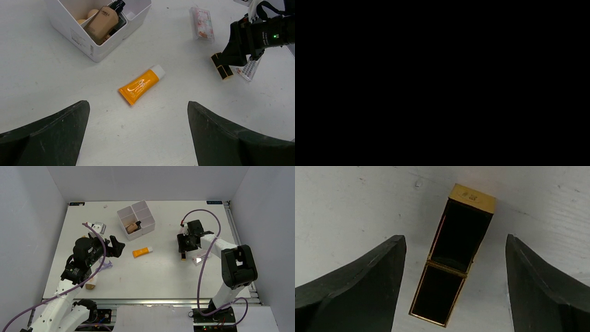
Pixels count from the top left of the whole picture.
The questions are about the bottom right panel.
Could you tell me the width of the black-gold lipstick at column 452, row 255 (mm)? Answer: Probably around 21 mm.
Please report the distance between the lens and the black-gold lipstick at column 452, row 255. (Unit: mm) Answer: Somewhere near 150 mm.
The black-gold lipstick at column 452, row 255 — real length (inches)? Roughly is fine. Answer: Around 3 in long.
